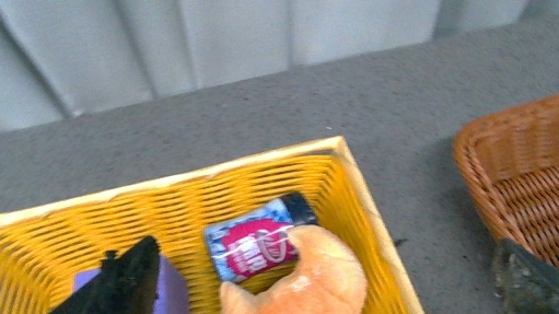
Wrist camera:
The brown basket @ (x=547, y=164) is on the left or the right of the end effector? right
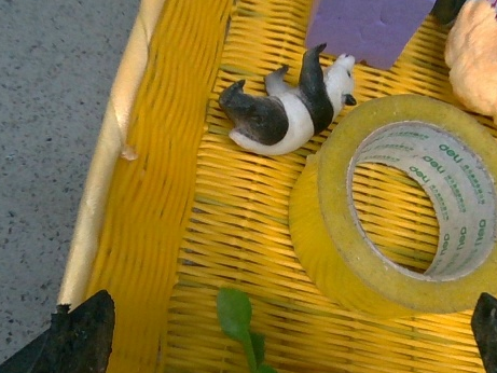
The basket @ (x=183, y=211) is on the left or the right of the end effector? left
